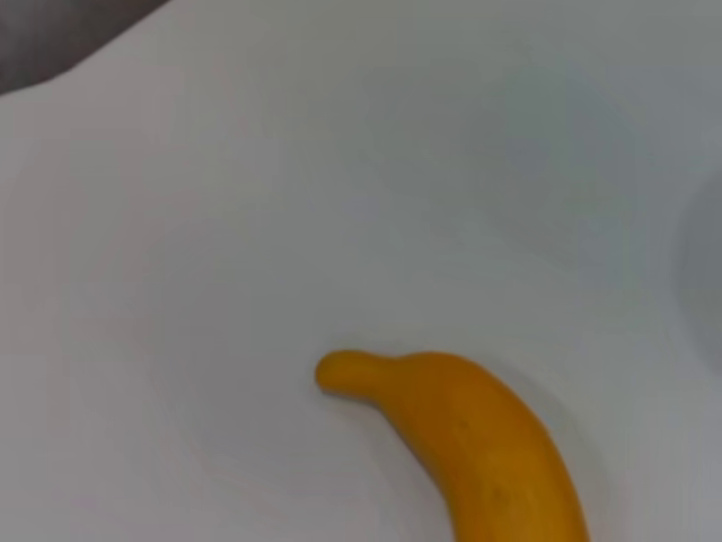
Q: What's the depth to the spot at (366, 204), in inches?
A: 11.4
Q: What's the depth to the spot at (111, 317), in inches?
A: 11.4
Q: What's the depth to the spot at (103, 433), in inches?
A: 10.3
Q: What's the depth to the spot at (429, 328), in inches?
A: 10.1
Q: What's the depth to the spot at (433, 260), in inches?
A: 10.6
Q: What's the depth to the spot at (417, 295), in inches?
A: 10.3
